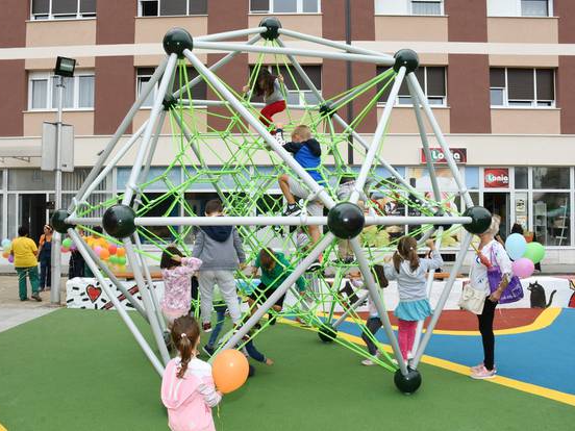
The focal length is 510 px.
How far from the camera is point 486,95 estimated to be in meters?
17.6

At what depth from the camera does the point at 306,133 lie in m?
5.22

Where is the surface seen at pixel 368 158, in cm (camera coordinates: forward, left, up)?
(420, -66, 47)

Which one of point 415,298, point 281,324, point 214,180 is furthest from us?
point 281,324

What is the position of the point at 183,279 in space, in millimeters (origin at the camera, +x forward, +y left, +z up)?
(5406, 1104, -682)

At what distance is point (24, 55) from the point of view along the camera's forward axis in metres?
17.6

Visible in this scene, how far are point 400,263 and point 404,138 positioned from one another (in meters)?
12.7

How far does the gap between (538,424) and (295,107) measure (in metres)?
4.48

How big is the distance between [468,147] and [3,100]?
1610 cm

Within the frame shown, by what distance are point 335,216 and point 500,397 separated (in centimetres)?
235

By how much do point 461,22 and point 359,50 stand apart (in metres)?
14.2

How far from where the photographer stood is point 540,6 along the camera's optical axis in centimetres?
1818

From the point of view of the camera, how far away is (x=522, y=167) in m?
17.7

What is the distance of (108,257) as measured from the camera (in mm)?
10769

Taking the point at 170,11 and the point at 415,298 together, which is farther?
the point at 170,11

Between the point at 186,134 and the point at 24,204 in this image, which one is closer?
the point at 186,134

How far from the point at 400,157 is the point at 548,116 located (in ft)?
17.7

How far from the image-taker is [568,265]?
17462 mm

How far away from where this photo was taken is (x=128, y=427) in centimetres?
378

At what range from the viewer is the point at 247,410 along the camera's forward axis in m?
4.16

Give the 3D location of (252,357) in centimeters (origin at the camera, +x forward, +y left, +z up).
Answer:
(552, 38, -154)

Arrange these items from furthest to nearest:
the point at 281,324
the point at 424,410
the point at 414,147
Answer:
the point at 414,147 > the point at 281,324 > the point at 424,410

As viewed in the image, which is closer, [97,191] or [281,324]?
[281,324]
